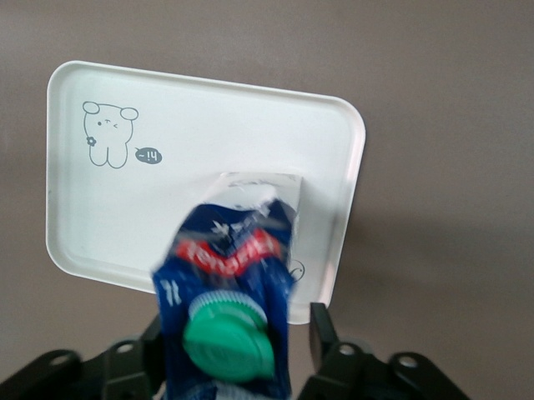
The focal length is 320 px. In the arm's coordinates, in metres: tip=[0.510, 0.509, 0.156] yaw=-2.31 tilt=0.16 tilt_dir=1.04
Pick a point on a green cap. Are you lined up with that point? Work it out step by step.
Green cap: pixel (229, 345)
Spot straight below the gripper: (247, 318)
Offset right in the picture: about 0.007 m (as if seen from straight overhead; perspective puts the point's pixel left of the landing spot)
Offset up in the picture: about 0.021 m (as if seen from straight overhead; perspective puts the point's pixel below the landing spot)
Picture right, in the arm's axes = (cos(yaw), sin(yaw)) = (cos(-2.31), sin(-2.31)) = (-0.674, -0.739)
Picture up, in the arm's axes = (-sin(yaw), cos(yaw)) = (0.739, -0.674)
Move = offset right * picture right + offset up * picture up = 0.007 * (-0.674, -0.739) + 0.021 * (0.739, -0.674) = (0.011, -0.019) m
Target = tip + move = (0.510, 0.509) + (0.011, -0.019) = (0.521, 0.490) m
Distance to move = sqrt(0.011^2 + (-0.019)^2) = 0.022 m
Lined up (within 0.02 m)? 0.022 >= 0.02, so no
